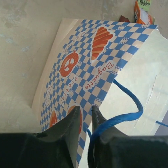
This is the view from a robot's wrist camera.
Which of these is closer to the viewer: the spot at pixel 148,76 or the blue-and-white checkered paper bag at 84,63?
The blue-and-white checkered paper bag at 84,63 is the nearer one.
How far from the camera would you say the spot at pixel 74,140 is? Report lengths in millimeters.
The camera is 92 millimeters from the spot at pixel 74,140.
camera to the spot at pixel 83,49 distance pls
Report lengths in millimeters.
220 millimeters or so.
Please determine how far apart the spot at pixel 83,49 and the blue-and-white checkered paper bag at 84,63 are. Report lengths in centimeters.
Close to 3.1 centimeters.
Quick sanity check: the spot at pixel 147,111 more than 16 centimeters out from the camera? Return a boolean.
True
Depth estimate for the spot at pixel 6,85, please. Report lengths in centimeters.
The camera is 36.5 centimeters from the spot at pixel 6,85.
